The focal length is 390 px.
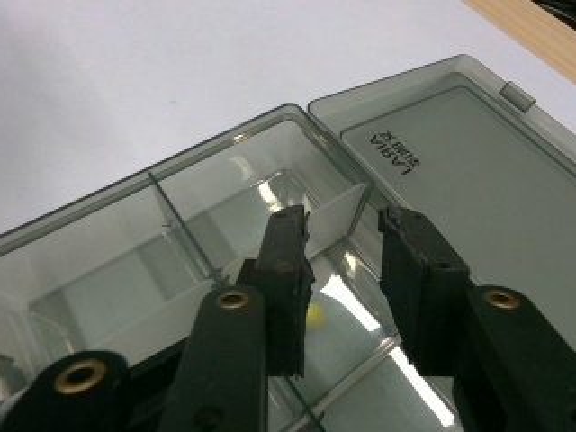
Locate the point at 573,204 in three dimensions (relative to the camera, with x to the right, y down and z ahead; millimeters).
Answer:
(147, -6, 191)

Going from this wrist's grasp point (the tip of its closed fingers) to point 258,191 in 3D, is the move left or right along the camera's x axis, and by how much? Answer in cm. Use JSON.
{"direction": "left", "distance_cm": 3.0}

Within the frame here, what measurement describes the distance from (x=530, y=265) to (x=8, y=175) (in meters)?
0.244

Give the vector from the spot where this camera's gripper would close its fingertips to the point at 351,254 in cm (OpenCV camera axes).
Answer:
(1.3, 0.9, 6.1)

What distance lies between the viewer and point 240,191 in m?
0.185

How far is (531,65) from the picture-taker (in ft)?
0.829

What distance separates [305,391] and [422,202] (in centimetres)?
10.0

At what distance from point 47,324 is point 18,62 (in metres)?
0.155

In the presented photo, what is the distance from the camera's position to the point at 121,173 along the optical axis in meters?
0.190

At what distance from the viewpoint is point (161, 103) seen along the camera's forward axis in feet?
0.701

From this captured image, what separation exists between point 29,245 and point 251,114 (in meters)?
0.123

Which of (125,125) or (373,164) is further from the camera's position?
(125,125)

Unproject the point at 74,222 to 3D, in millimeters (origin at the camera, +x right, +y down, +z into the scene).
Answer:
(-72, 2, 136)

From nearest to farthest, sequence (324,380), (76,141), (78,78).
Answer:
(324,380)
(76,141)
(78,78)

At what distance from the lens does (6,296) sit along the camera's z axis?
0.465 feet

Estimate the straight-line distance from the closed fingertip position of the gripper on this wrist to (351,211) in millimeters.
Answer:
46

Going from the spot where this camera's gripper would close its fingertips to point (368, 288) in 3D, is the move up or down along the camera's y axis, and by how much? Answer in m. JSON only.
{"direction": "down", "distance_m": 0.023}

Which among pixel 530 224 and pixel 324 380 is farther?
pixel 530 224

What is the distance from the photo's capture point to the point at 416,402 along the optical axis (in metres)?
0.144

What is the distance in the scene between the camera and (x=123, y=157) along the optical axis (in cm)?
19.4

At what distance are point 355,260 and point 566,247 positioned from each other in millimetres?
105

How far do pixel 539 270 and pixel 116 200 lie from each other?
0.182 metres

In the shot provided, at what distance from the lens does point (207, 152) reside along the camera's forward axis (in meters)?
0.153

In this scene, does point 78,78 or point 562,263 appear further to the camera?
point 78,78

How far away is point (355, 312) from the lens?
6.30 inches

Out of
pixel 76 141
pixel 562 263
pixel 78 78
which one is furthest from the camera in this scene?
pixel 78 78

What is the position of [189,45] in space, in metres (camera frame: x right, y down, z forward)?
(-0.059, -0.102, 0.238)
